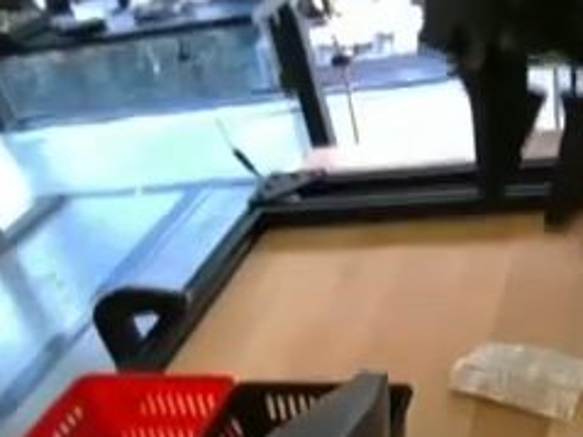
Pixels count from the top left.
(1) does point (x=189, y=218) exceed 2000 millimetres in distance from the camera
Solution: Yep
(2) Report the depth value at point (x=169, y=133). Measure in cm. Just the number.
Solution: 361.9
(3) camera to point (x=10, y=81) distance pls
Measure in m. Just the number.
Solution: 3.890
